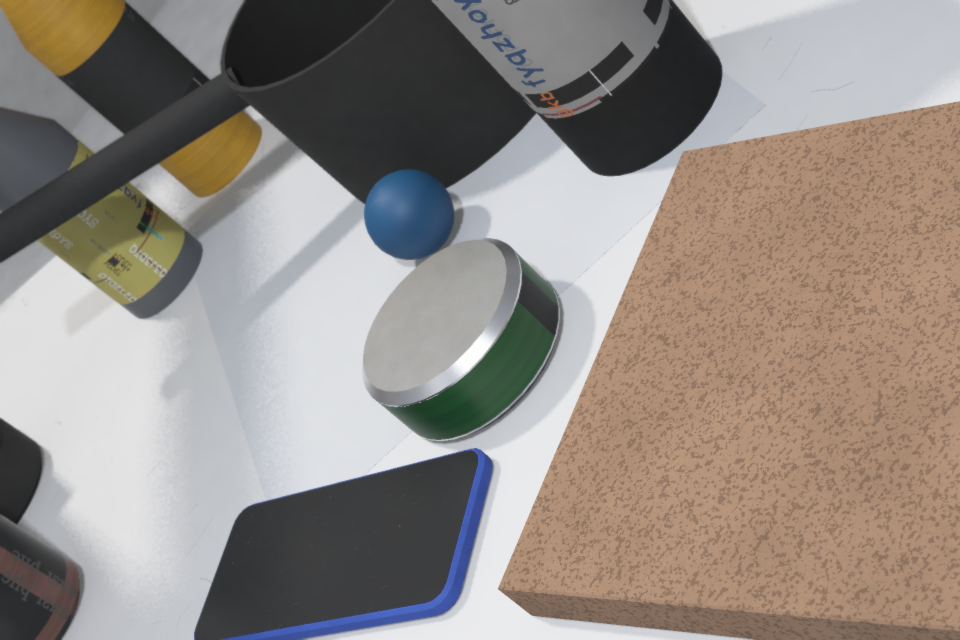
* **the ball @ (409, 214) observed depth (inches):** 28
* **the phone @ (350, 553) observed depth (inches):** 25
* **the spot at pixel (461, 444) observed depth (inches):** 25
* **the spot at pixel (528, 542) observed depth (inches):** 21
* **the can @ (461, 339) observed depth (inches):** 24
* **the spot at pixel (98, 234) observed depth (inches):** 34
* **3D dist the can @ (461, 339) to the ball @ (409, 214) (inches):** 4
